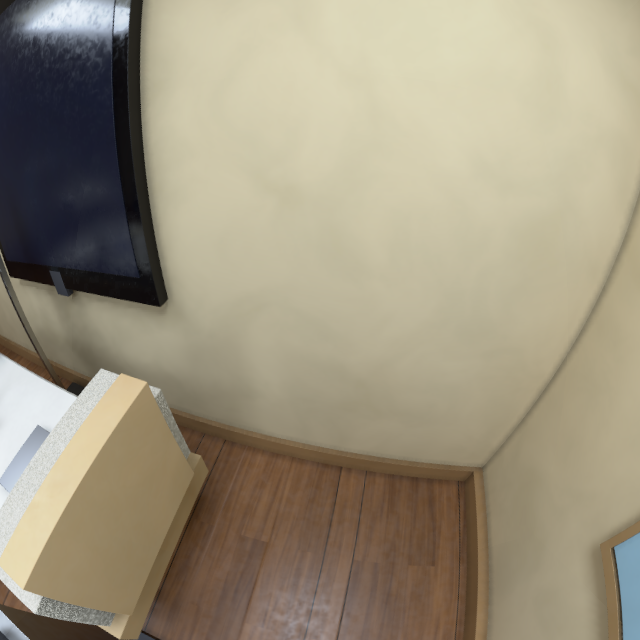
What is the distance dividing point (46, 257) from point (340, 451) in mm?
1849

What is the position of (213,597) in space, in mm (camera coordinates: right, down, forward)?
(-488, 1272, 994)

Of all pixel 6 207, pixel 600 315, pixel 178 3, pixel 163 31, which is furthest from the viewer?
pixel 6 207

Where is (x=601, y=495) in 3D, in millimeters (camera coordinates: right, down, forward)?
(855, 533, 578)

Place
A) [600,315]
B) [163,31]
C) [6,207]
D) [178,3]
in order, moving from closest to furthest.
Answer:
[178,3] < [163,31] < [600,315] < [6,207]

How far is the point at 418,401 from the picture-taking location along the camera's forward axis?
1.262 meters

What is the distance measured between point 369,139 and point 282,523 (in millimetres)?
1654

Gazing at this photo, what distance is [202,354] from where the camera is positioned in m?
1.359

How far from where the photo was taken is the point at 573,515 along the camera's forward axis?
667mm

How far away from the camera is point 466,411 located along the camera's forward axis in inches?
49.11

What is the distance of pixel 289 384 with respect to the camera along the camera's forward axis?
4.431 feet

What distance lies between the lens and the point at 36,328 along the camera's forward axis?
1.679m

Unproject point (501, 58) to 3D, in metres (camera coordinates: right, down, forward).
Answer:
(0.463, -0.666, 0.513)

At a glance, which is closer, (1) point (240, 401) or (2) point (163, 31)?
(2) point (163, 31)

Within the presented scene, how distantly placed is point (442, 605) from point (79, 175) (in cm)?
241.5

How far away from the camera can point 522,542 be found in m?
0.878

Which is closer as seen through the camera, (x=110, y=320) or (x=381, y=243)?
(x=381, y=243)

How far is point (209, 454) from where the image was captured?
5.381 feet

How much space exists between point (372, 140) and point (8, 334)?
3.344 metres

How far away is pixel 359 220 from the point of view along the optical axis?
2.874 feet

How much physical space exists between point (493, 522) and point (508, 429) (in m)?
0.483

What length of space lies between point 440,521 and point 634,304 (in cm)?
138.3
